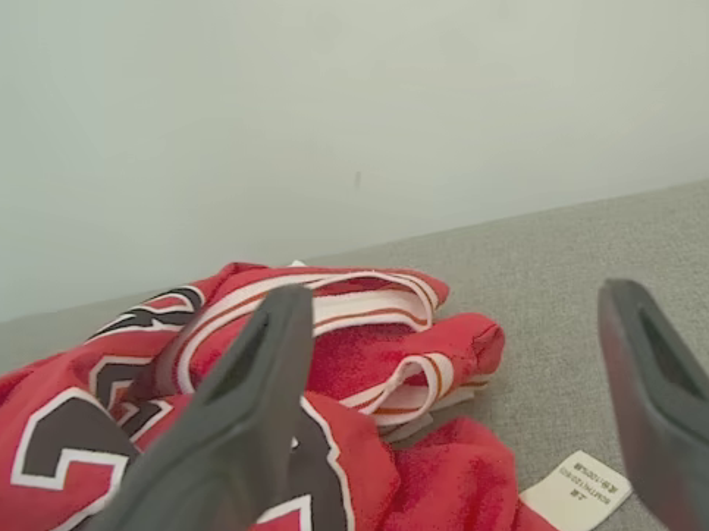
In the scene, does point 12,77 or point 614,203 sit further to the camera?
point 12,77

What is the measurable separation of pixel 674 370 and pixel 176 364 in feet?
0.625

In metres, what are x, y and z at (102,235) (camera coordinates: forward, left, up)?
(0.703, 0.225, 0.027)

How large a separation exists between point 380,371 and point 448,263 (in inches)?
7.18

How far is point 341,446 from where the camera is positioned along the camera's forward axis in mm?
208

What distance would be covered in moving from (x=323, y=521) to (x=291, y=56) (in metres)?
0.475

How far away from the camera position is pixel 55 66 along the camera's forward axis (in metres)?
0.643

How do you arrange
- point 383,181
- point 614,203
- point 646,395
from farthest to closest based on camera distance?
point 383,181, point 614,203, point 646,395

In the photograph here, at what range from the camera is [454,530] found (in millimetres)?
197

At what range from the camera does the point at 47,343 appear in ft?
1.571

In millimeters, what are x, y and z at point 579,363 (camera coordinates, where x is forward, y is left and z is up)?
(290, -95, -41)

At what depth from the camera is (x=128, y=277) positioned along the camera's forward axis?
0.717 m

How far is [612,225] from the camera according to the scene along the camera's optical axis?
1.315ft

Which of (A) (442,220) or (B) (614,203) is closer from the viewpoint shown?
(B) (614,203)

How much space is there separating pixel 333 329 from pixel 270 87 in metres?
0.405

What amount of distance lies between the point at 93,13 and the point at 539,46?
1.171ft

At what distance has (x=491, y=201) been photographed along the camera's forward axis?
621 mm

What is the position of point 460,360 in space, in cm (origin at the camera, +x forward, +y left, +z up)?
(24.8, -3.8, -3.3)

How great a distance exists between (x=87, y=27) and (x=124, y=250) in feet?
0.643

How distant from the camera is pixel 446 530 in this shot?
197 mm

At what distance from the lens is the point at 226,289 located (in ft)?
0.928

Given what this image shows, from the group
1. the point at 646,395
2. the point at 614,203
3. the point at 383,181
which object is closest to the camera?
the point at 646,395
